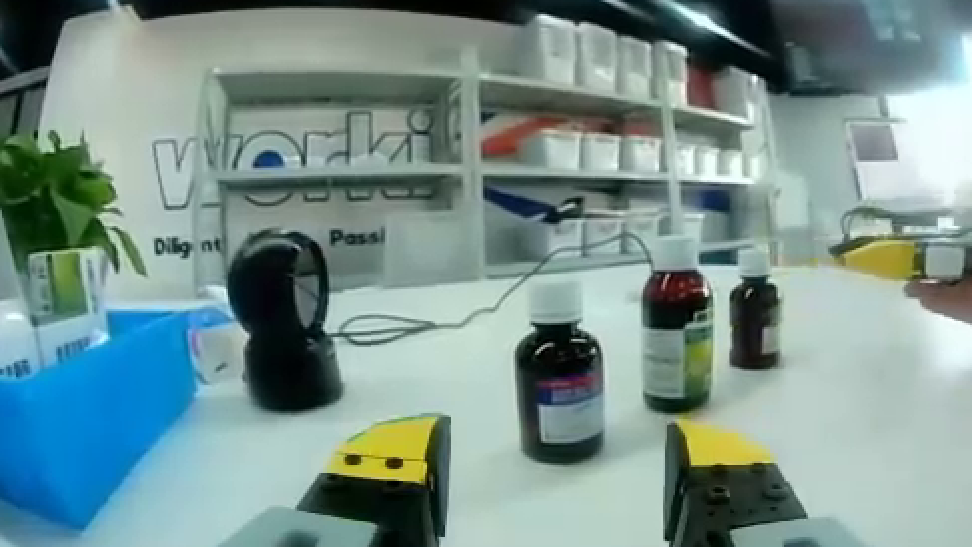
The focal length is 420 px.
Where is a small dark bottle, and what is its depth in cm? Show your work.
Location: (559, 358)
Opposite edges: (518, 373), (601, 370)
Size in the image = sqrt((601 - 518)^2 + (373 - 370)^2) = 83 px
Real size ≈ 4.2 cm
Depth = focal length * real size / size in the image = 420 * 4.2 / 83 = 21.3 cm
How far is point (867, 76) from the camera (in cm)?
73.9
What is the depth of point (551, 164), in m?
1.61
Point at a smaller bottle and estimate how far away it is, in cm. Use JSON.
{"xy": [755, 302], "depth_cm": 31.0}
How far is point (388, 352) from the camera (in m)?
0.43
